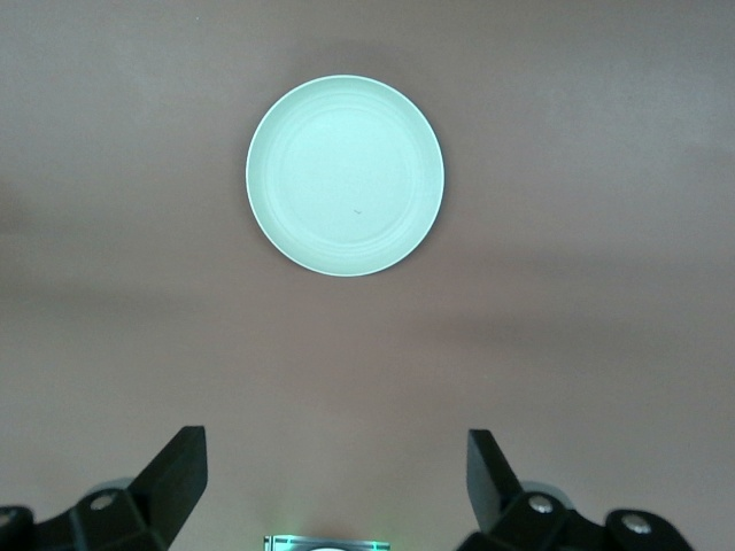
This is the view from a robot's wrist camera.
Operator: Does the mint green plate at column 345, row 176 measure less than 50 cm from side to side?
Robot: Yes.
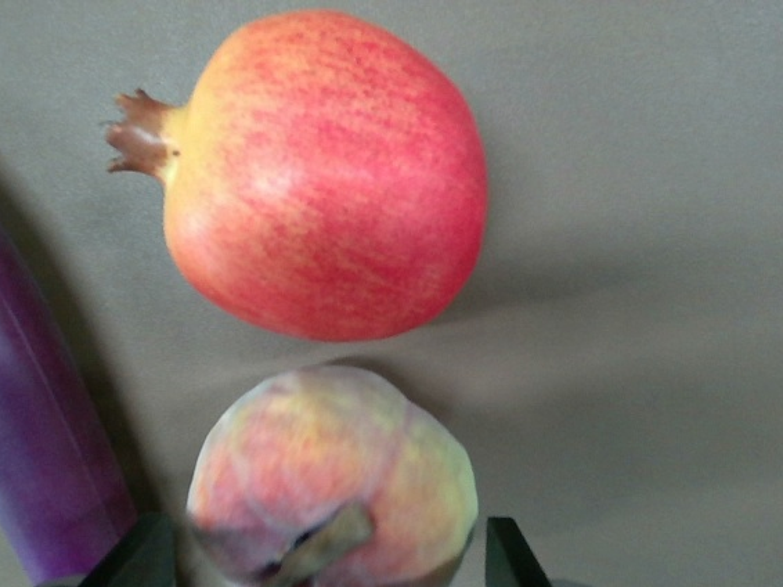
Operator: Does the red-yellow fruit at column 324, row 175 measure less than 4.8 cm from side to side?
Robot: No.
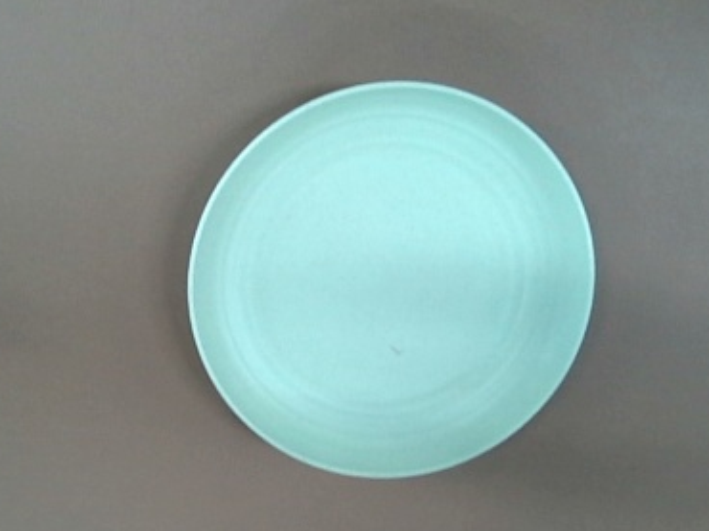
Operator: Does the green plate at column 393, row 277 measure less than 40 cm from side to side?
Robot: Yes.
